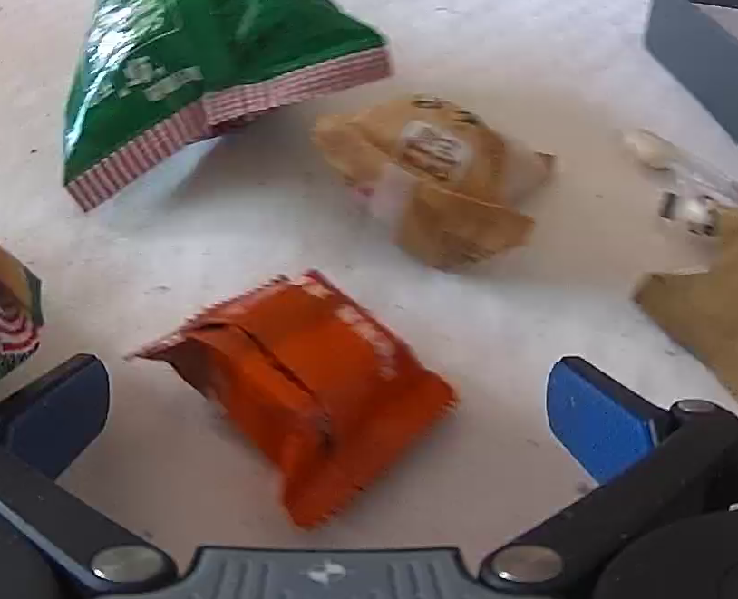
[INFO] real distance point (423, 65) to point (4, 72): 20.9 cm.
[INFO] Euclidean distance point (10, 66) to point (269, 424): 25.6 cm.
[INFO] more remote of point (519, 68) and point (269, 424): Point (519, 68).
[INFO] point (4, 72) distance from viewpoint: 28.7 cm.
